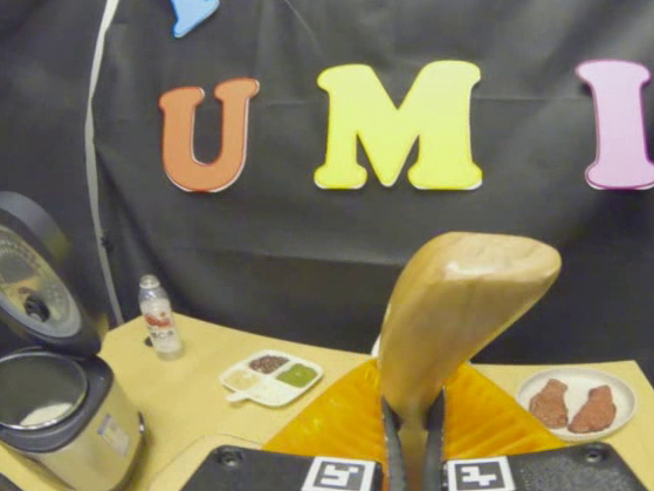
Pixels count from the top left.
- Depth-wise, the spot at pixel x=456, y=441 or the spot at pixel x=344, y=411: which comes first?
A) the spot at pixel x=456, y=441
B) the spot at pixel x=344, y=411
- A)
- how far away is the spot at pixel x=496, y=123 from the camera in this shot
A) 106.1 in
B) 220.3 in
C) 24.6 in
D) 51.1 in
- C)
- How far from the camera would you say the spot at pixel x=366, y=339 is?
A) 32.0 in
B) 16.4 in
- A)
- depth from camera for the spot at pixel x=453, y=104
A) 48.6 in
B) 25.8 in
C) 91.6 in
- B)
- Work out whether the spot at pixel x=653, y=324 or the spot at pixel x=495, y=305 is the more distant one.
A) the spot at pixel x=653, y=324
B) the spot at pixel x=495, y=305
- A)
